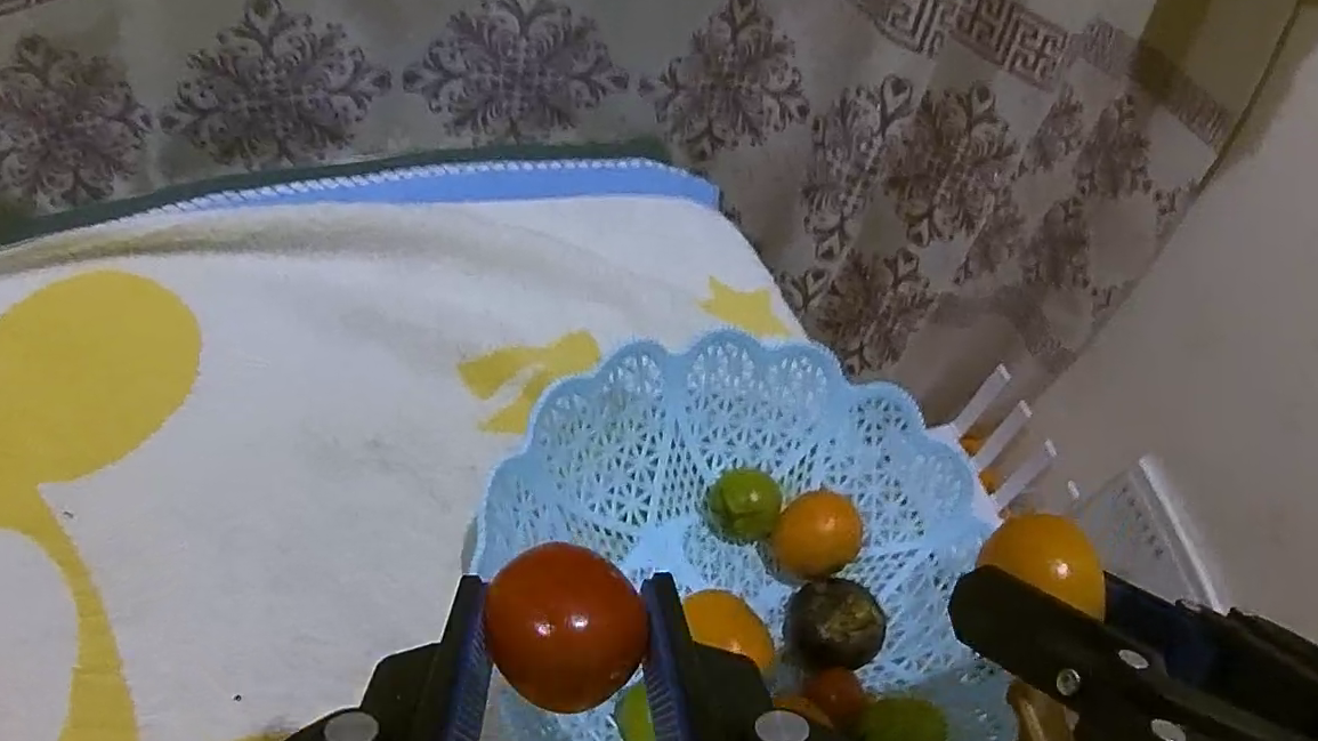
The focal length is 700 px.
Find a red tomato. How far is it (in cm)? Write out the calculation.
Pixel: (563, 619)
Endpoints: (509, 564), (618, 688)
Apparent span = sqrt((618 - 509)^2 + (688 - 564)^2) = 165 px
Physical span: about 2.7 cm
Depth = focal length * physical span / apparent span = 700 * 2.7 / 165 = 11.5 cm
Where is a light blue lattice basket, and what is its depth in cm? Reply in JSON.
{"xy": [620, 459], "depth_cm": 27.9}
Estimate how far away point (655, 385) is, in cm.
28.0
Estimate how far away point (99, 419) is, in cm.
27.8
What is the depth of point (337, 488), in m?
0.278
